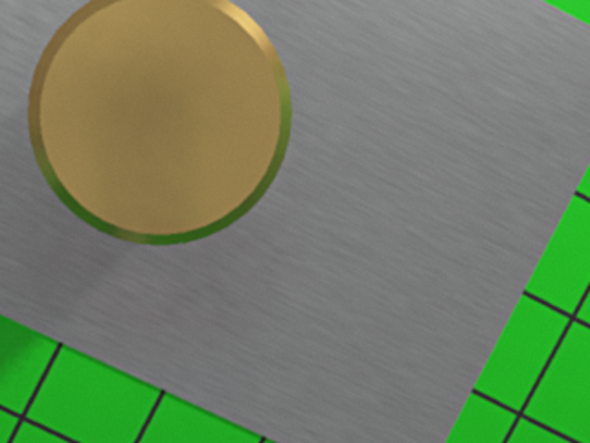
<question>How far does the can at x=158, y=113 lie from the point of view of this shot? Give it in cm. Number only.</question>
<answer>18.6</answer>
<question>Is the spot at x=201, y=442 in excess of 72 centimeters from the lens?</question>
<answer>no</answer>
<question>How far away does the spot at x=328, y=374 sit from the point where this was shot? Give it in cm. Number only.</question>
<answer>33.0</answer>
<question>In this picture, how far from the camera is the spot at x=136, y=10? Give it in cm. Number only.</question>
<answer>17.9</answer>
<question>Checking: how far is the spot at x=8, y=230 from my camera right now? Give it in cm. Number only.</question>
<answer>28.8</answer>
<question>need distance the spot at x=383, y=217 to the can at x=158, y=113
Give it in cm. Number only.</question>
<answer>15.8</answer>
